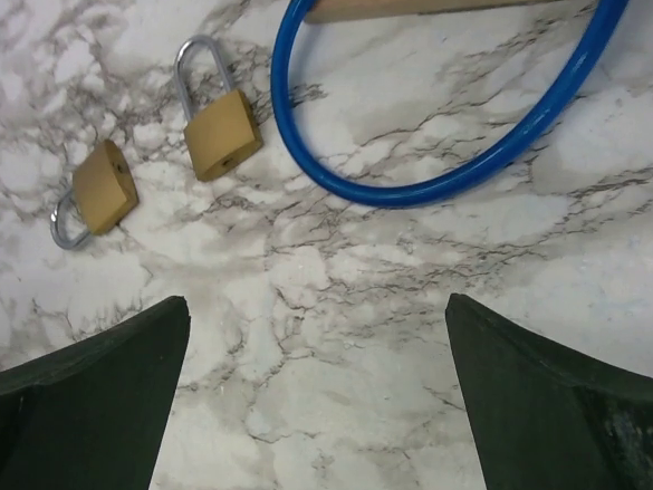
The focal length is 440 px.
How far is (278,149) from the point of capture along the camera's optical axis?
0.997 ft

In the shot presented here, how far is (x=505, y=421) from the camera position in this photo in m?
0.100

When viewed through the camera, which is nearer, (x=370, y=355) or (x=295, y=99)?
(x=370, y=355)

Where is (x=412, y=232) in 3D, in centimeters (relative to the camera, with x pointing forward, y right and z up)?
(25.4, 5.0, 0.7)

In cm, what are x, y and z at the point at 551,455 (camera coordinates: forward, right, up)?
(7.9, 4.2, -3.9)

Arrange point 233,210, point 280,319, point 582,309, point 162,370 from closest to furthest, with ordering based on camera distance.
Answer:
point 162,370 < point 582,309 < point 280,319 < point 233,210

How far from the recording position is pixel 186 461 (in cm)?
31.1

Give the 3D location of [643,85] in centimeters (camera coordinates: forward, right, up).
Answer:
(20.9, 15.4, 7.8)

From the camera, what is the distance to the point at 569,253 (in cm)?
21.5

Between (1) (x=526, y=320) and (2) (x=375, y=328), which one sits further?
(2) (x=375, y=328)

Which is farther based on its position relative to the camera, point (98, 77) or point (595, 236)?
point (98, 77)

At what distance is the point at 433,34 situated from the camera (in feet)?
0.856

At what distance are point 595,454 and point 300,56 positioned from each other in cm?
29.4

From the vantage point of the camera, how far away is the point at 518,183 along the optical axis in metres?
0.230

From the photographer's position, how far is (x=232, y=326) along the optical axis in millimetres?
305

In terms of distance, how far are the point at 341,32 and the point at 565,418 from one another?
278mm

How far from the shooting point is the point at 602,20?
20.0cm

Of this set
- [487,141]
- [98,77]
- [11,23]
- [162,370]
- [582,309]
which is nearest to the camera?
[162,370]

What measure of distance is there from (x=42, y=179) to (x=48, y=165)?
1.4 centimetres

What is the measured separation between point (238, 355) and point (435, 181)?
174 millimetres

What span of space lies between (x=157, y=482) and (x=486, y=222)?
29.5 cm

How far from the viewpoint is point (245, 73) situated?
326 millimetres

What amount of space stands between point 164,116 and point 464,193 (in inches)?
9.95
